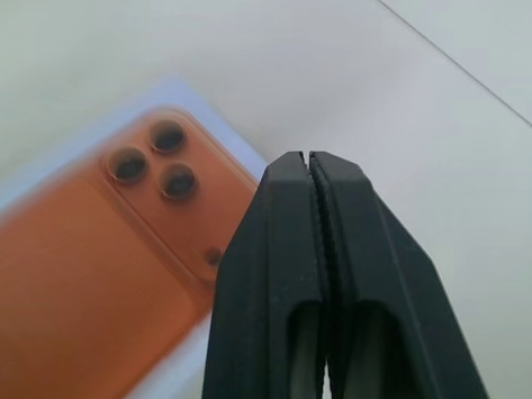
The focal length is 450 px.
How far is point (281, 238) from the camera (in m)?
0.066
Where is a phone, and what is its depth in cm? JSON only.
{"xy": [169, 205], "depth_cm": 19.4}
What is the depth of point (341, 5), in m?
0.284
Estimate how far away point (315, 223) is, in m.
0.073
